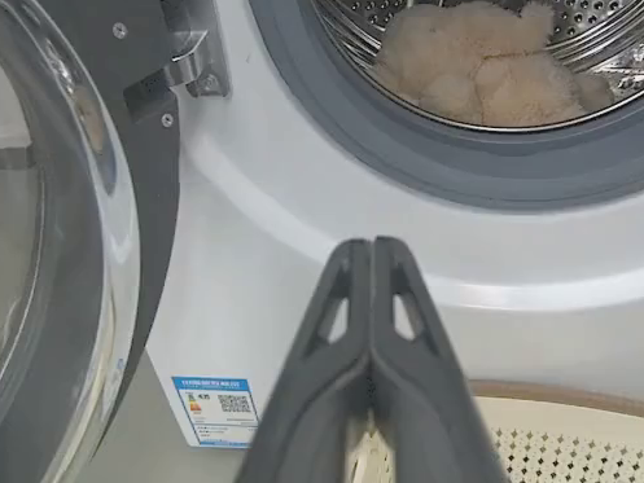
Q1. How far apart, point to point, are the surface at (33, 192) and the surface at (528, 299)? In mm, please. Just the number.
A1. 334

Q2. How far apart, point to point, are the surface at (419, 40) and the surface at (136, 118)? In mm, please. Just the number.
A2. 306

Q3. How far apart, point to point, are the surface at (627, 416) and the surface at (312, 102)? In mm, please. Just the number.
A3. 348

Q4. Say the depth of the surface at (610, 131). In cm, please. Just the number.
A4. 43.1

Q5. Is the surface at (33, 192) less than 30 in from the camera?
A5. Yes

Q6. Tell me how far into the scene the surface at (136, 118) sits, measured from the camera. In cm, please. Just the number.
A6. 33.6

